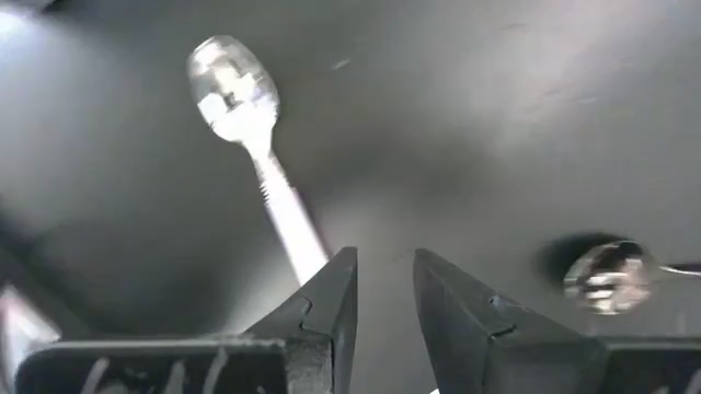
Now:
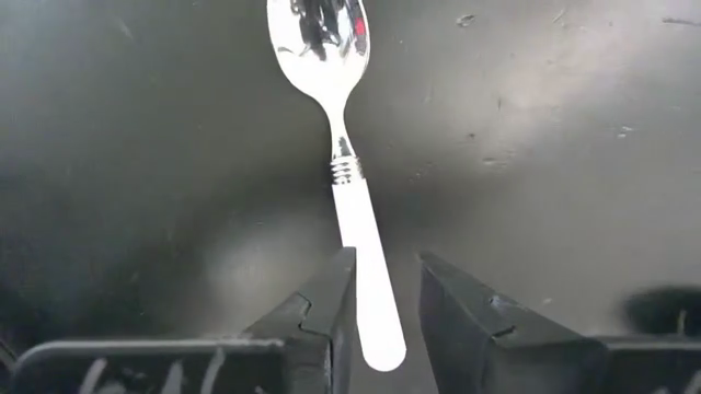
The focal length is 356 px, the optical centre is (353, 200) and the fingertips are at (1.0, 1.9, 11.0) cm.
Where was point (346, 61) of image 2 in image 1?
[258, 108]
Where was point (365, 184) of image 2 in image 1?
[294, 193]
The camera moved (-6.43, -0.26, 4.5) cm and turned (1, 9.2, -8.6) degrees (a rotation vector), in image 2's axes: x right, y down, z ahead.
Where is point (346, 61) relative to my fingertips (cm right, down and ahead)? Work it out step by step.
Same point in image 1: (258, 108)
Lens distortion: small
With the camera's turn undone = (258, 108) rotated by (-1, -9.2, 8.6) degrees = (210, 91)
Shift in x = 210 - 346 = -136 px
Pixels from centre = 210 - 353 = -143 px
Depth = (focal length * move right - pixels from centre * move ahead) / shift = (356 * (-6.43) - (-143) * 4.5) / (-136) = (-2289.08 - (-643.5)) / (-136) = -1645.58 / (-136) = 12.1 cm
Right of the camera = (x - centre x) * depth / focal length = (346 - 353) * 12.1 / 356 = -0.2 cm
Down from the camera = (y - centre y) * depth / focal length = (61 - 200) * 12.1 / 356 = -4.7 cm
Offset = (right, down, depth) - fingertips = (-0.2, -4.7, 12.1) - (1.0, 1.9, 11.0) = (-1.2, -6.6, 1.1) cm
Would the fingertips close on that exact spot? no
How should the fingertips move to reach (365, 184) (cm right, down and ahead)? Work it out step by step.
Same point in image 1: (294, 193)
Lens distortion: small
With the camera's turn undone = (294, 193) rotated by (-1, -9.2, 8.6) degrees = (235, 186)
Shift in x = 235 - 365 = -130 px
Pixels from centre = 235 - 353 = -118 px
Depth = (focal length * move right - pixels from centre * move ahead) / shift = (356 * (-6.43) - (-118) * 4.5) / (-130) = (-2289.08 - (-531)) / (-130) = -1758.08 / (-130) = 13.5 cm
Right of the camera = (x - centre x) * depth / focal length = (365 - 353) * 13.5 / 356 = 0.5 cm
Down from the camera = (y - centre y) * depth / focal length = (184 - 200) * 13.5 / 356 = -0.6 cm
Offset = (right, down, depth) - fingertips = (0.5, -0.6, 13.5) - (1.0, 1.9, 11.0) = (-0.5, -2.5, 2.5) cm
Would the fingertips close on that exact spot? no
